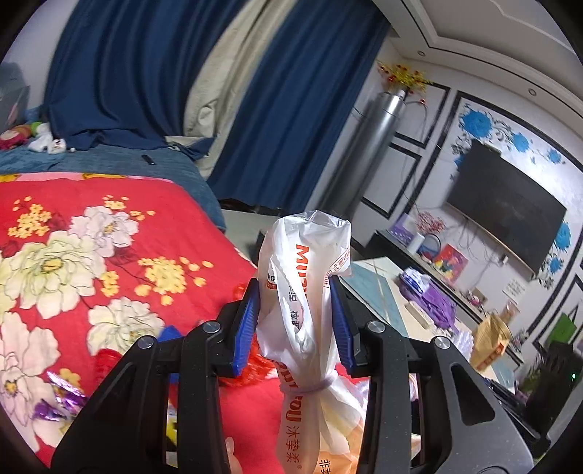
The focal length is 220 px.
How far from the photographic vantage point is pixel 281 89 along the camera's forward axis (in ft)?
5.174

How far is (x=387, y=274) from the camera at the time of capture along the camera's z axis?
1139mm

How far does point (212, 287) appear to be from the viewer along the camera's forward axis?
1.086 ft

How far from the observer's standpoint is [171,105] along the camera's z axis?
118.4cm

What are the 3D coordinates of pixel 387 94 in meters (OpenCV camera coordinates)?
(1.025, -1.465, 1.914)

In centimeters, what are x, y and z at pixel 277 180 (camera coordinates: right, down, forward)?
(-13.4, -49.5, 210.5)

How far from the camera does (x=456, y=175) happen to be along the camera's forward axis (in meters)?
1.760

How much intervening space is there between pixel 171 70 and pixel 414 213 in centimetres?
248.7

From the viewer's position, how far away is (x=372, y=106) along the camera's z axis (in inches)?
82.40

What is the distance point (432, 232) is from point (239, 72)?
2172mm

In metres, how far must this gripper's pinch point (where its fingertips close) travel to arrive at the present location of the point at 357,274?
0.920

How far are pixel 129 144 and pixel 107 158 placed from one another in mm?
317

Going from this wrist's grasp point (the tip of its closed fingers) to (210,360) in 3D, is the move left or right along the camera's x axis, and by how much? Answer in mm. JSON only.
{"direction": "left", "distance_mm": 25}

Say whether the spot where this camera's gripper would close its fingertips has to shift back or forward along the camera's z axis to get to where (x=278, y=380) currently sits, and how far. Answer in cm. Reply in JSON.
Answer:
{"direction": "forward", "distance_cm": 10.3}

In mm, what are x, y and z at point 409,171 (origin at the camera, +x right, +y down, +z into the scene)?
(1281, -657, 2133)

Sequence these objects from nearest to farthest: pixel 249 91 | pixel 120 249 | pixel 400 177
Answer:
1. pixel 120 249
2. pixel 249 91
3. pixel 400 177

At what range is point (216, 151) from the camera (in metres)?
1.592

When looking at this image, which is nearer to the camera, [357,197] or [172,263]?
[172,263]

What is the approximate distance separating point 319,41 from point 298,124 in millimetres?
854

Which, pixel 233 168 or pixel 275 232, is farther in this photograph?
pixel 233 168

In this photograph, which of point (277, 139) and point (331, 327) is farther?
point (277, 139)

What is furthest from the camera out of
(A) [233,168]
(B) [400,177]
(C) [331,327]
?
(B) [400,177]

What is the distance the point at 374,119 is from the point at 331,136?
541mm

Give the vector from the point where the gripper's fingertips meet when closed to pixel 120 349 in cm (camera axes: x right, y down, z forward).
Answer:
(-18.5, 9.2, 3.5)

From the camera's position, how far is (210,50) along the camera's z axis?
41.04 inches

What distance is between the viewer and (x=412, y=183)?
2.118 m

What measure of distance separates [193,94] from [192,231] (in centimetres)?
125.1
